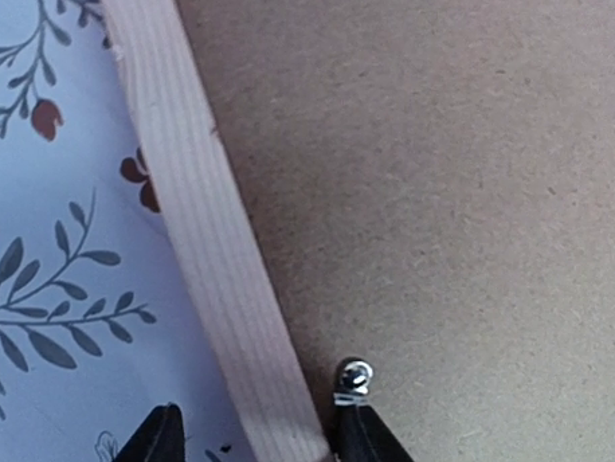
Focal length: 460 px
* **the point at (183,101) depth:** 0.09 m
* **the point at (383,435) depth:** 0.08 m
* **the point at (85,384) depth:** 0.10 m
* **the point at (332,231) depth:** 0.10 m
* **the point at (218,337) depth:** 0.10 m
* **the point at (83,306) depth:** 0.10 m
